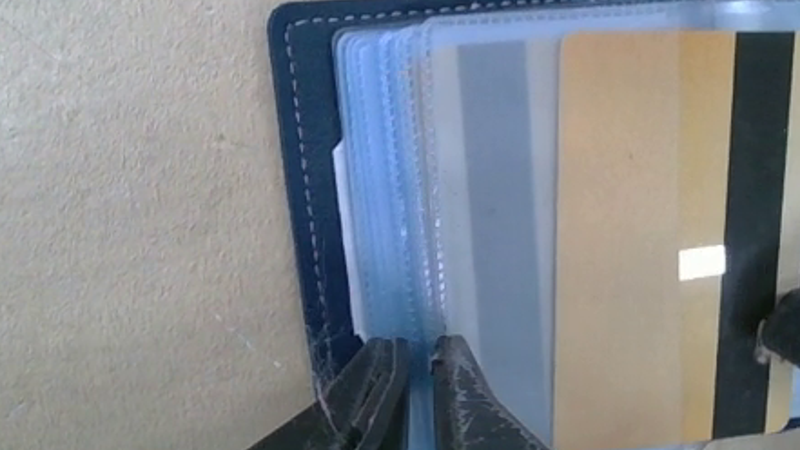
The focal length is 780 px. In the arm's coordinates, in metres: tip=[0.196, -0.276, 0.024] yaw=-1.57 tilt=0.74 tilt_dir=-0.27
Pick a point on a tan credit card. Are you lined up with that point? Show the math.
Tan credit card: pixel (686, 124)
Spot straight below the gripper: (407, 336)
Gap right in the image ≈ 0.051 m
Gap up in the image ≈ 0.044 m
Image right, in the arm's axes = (cos(yaw), sin(yaw)) = (cos(-1.57), sin(-1.57)) = (0.001, -1.000)
Image up, in the arm's axes = (-sin(yaw), cos(yaw)) = (1.000, 0.001)
Move = gap right × image right + gap up × image up = 0.051 × (0.001, -1.000) + 0.044 × (1.000, 0.001) = (0.044, -0.051) m
Target = tip + move = (0.196, -0.276) + (0.044, -0.051) = (0.240, -0.327) m
Distance to move = √(0.044² + (-0.051)²) = 0.067 m
Lined up (within 0.02 m)? 0.067 ≥ 0.02, so no
